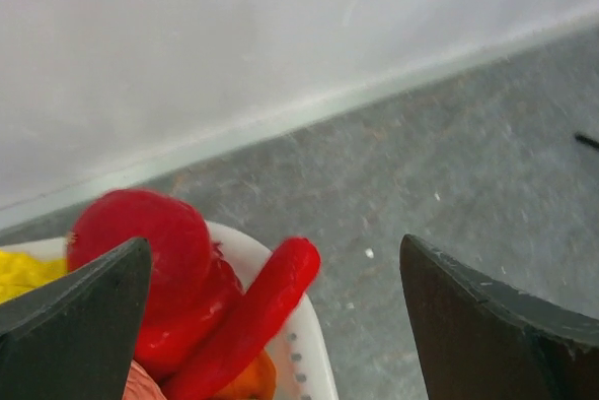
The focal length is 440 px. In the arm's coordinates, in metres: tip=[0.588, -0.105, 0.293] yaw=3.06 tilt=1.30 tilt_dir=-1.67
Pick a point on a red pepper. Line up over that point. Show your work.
Red pepper: at (252, 323)
Where the gripper would land: (267, 296)
Gap right in the picture ≈ -0.008 m
Gap up in the picture ≈ -0.013 m
Picture right, in the arm's axes = (cos(yaw), sin(yaw)) = (cos(3.06), sin(3.06)) = (-0.997, 0.082)
Picture up, in the arm's axes = (-sin(yaw), cos(yaw)) = (-0.082, -0.997)
Move = gap right × picture right + gap up × picture up = -0.008 × (-0.997, 0.082) + (-0.013) × (-0.082, -0.997) = (0.009, 0.012) m
New position = tip + move = (0.588, -0.105) + (0.009, 0.012) = (0.597, -0.093) m
Distance to move = √(0.009² + 0.012²) = 0.015 m
Lined up to begin with (within 0.02 m)? 0.015 < 0.02, so yes
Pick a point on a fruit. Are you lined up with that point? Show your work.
Fruit: at (134, 213)
Where the gripper would land: (267, 296)
Gap right in the picture ≈ -0.066 m
Gap up in the picture ≈ 0.033 m
Picture right, in the arm's axes = (cos(yaw), sin(yaw)) = (cos(3.06), sin(3.06)) = (-0.997, 0.082)
Picture up, in the arm's axes = (-sin(yaw), cos(yaw)) = (-0.082, -0.997)
Move = gap right × picture right + gap up × picture up = -0.066 × (-0.997, 0.082) + 0.033 × (-0.082, -0.997) = (0.063, -0.038) m
New position = tip + move = (0.588, -0.105) + (0.063, -0.038) = (0.651, -0.143) m
Distance to move = √(0.063² + (-0.038)²) = 0.074 m
Lined up (within 0.02 m)? 0.074 ≥ 0.02, so no
